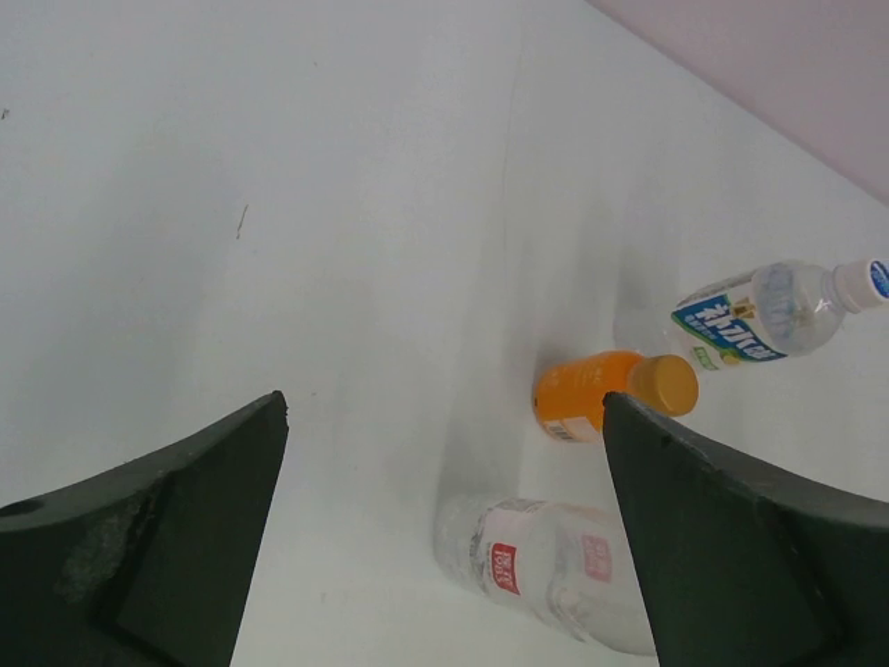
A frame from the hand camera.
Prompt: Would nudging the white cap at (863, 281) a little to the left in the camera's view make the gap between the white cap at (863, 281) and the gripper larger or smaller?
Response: smaller

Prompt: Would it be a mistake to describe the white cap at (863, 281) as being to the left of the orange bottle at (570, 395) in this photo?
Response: yes

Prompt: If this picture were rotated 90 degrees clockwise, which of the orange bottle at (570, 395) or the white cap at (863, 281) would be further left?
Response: the orange bottle

